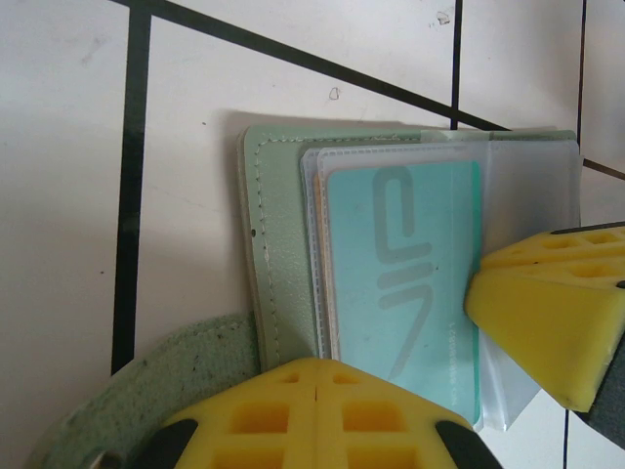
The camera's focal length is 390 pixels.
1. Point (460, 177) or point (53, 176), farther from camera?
Point (460, 177).
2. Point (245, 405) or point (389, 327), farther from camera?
Point (389, 327).
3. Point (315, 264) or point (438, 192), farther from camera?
Point (438, 192).
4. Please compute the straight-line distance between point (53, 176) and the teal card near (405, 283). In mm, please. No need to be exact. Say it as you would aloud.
Eighty-four millimetres.
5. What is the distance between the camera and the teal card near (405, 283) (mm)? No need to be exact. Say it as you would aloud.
One hundred six millimetres.
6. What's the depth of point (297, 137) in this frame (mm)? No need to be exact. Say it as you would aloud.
Ninety-one millimetres.
